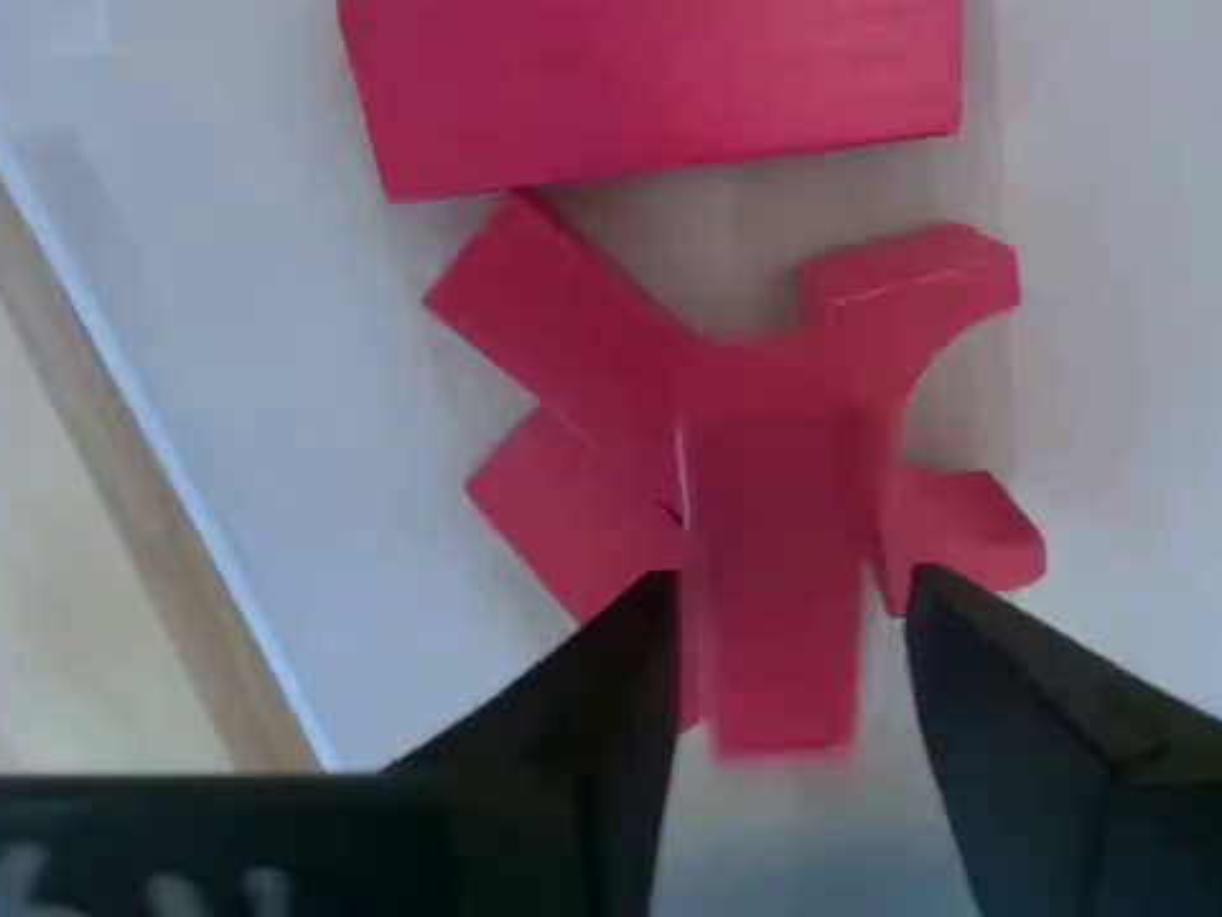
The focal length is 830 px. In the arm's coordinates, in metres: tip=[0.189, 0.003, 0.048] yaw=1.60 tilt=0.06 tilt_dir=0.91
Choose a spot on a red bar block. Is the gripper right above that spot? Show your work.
Red bar block: at (775, 587)
Spot straight below the gripper: (786, 594)
Offset right in the picture: about -0.002 m
Offset up in the picture: about 0.001 m
Picture right, in the arm's axes = (cos(yaw), sin(yaw)) = (cos(1.60), sin(1.60)) = (-0.029, 1.000)
Picture up, in the arm's axes = (-sin(yaw), cos(yaw)) = (-1.000, -0.029)
Move = offset right * picture right + offset up * picture up = -0.002 * (-0.029, 1.000) + 0.001 * (-1.000, -0.029) = (-0.001, -0.002) m
Goal = tip + move = (0.189, 0.003) + (-0.001, -0.002) = (0.188, 0.001) m
Distance to move = sqrt((-0.001)^2 + (-0.002)^2) = 0.002 m
Lined up (within 0.02 m)? 0.002 < 0.02, so yes
